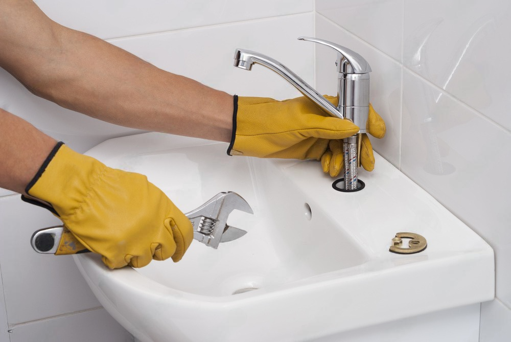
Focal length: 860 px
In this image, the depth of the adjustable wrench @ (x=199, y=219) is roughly 0.948 m.
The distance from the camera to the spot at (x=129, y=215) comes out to 0.808 m.
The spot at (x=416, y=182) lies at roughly 0.958 m from the camera.
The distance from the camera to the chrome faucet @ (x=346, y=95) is 0.940 m.
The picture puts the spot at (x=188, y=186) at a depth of 1.108 m.
